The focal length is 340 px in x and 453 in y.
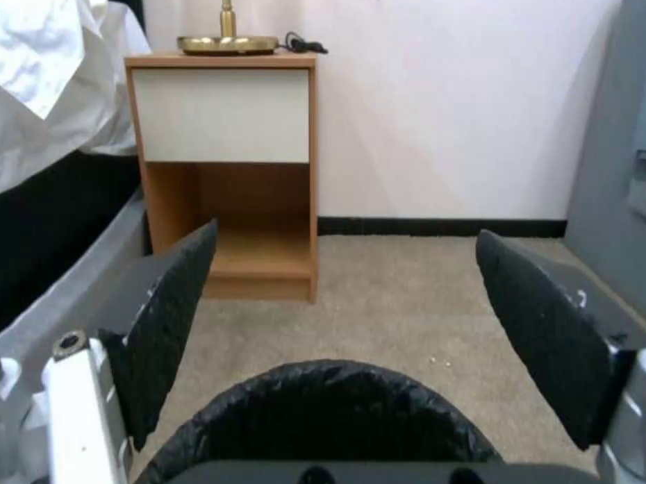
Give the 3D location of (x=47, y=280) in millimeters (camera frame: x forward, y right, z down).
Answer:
(534, -442, 46)

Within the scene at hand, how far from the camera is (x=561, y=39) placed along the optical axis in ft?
3.16

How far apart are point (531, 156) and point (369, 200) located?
20.41 inches

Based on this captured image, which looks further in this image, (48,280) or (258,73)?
(258,73)

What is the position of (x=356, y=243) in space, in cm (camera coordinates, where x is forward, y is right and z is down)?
(110.1, 11.0, 0.4)

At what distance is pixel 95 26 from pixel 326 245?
725 mm

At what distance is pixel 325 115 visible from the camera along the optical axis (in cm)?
103.6

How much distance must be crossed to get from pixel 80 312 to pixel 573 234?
1.31 meters

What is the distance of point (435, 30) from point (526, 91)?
0.31 m

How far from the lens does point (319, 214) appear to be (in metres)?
1.13

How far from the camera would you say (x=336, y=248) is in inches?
42.32

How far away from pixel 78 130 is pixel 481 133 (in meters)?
1.03

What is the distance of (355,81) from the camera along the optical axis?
1.01 metres

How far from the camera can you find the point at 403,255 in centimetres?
104.4

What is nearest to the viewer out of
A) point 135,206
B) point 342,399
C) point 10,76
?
point 342,399

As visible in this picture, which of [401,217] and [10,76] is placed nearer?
[10,76]

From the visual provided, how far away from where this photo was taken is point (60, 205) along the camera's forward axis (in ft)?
1.87

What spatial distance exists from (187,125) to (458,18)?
0.77 metres

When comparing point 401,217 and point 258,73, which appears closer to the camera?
point 258,73

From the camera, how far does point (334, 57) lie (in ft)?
3.24

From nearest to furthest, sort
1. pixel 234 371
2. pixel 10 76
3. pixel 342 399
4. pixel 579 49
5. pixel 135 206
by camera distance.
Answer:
1. pixel 342 399
2. pixel 10 76
3. pixel 234 371
4. pixel 135 206
5. pixel 579 49

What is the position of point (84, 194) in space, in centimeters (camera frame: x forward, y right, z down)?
(63.1, -45.1, -6.8)

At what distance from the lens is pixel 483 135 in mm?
1046
